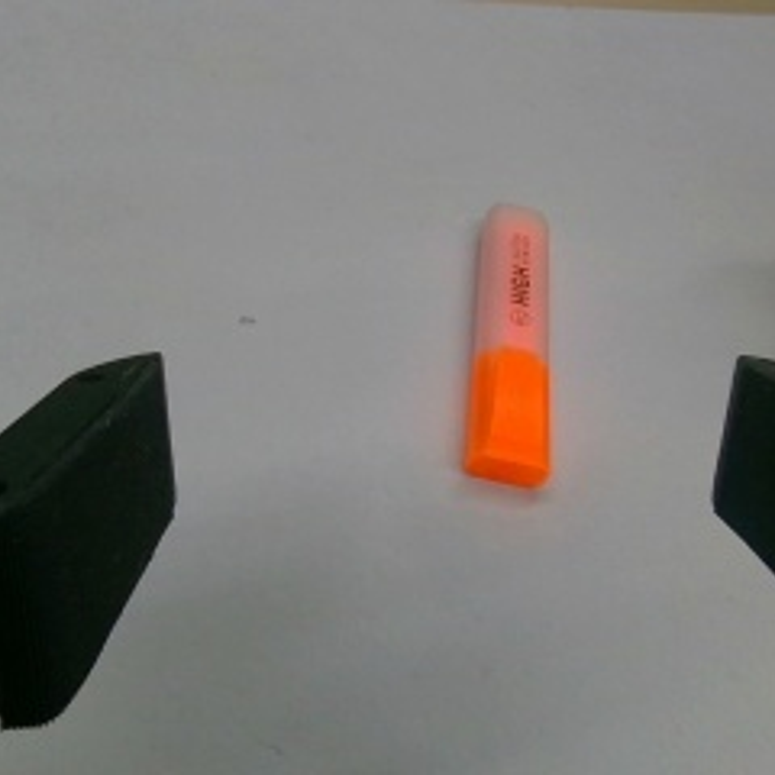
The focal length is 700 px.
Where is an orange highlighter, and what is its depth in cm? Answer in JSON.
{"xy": [511, 379], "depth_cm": 21.4}
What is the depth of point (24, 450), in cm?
7.3
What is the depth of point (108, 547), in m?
0.080
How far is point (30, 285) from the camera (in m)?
0.216
